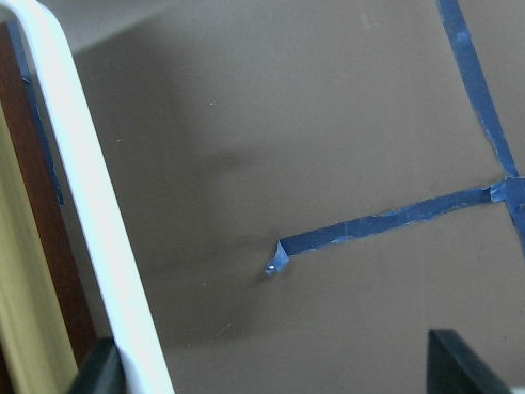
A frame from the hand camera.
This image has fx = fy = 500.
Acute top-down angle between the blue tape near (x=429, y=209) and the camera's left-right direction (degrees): 20 degrees
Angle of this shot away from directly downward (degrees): 10 degrees
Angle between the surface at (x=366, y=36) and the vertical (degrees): 90 degrees
